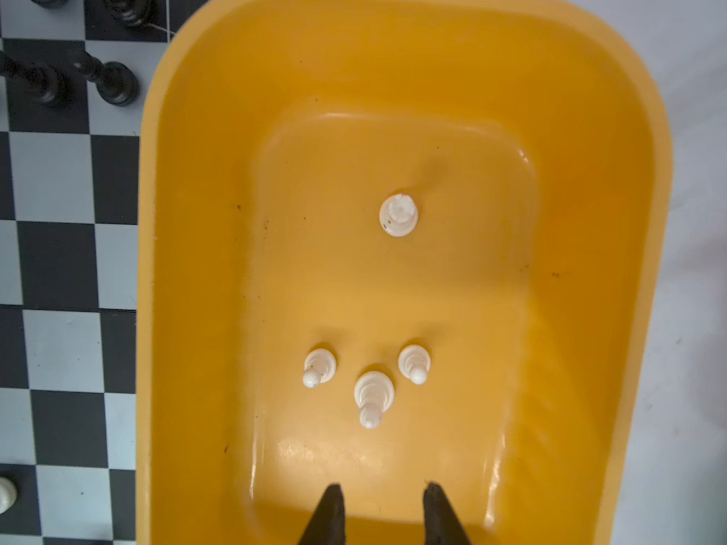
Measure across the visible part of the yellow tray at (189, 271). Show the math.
Real span ~ 16.3 cm
Edge pixels: (138, 314), (649, 316)
Apparent span = sqrt((649 - 138)**2 + (316 - 314)**2) = 511 px
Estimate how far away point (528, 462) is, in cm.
17.2
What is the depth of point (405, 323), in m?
0.180
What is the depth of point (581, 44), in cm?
10.8
